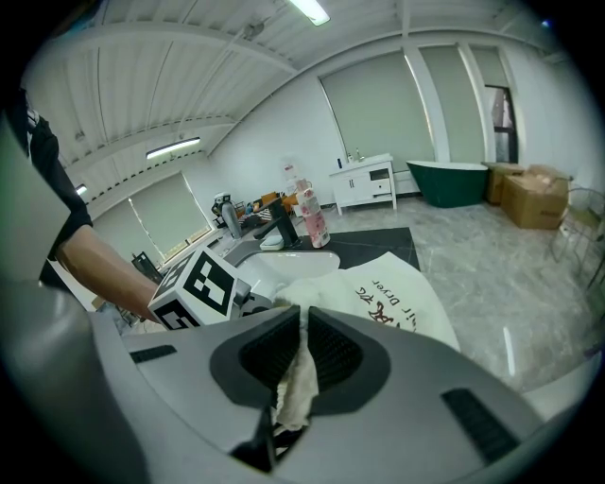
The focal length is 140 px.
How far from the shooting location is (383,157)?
6.103ft

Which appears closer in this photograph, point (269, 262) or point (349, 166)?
point (269, 262)

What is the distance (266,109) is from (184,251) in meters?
4.397

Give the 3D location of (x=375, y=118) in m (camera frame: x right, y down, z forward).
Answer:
(1.164, -1.987, 1.787)

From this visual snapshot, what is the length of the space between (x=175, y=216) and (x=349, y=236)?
5.000 m

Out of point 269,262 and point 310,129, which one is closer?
point 269,262

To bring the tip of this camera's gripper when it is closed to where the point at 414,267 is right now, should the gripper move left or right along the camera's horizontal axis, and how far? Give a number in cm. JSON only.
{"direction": "right", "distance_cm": 23.5}

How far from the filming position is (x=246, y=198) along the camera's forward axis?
4128 millimetres

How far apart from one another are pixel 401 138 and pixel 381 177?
85.8 cm

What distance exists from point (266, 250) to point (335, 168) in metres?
2.518

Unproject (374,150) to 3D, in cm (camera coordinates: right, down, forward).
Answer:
(121.3, -153.8, 210.4)

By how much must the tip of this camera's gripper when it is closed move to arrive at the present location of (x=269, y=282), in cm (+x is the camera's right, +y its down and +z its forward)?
(-13.3, 11.9, 44.3)

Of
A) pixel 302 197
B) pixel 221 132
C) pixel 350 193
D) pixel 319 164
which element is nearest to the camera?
pixel 302 197

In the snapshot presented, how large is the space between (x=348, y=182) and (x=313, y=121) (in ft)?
4.614

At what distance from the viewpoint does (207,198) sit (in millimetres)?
4050

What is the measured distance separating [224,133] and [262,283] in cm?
431.1

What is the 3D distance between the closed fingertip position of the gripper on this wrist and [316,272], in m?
0.336

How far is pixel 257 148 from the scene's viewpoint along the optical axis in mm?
3000

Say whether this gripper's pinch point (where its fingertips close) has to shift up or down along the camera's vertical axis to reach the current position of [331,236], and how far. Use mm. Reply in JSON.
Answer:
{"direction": "up", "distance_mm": 61}

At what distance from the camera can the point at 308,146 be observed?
252.0 cm

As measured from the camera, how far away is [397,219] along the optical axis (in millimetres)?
1724

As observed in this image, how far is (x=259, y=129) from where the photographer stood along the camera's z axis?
2691 mm

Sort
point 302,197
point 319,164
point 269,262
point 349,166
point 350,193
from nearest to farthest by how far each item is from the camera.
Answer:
point 302,197, point 269,262, point 349,166, point 350,193, point 319,164

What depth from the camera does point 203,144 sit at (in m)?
3.233

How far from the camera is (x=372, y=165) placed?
180.4 cm

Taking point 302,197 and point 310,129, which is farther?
point 310,129

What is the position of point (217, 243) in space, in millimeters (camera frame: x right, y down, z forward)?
(-2695, 130, 4021)
